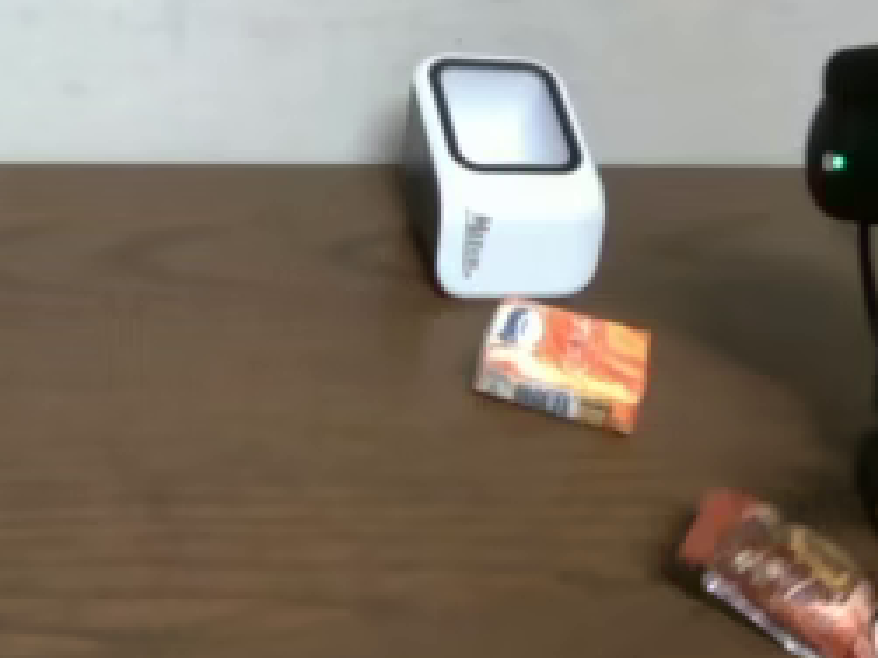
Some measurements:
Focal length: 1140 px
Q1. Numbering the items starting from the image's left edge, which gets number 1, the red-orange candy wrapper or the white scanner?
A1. The white scanner.

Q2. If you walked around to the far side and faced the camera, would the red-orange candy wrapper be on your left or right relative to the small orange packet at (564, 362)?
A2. Left.

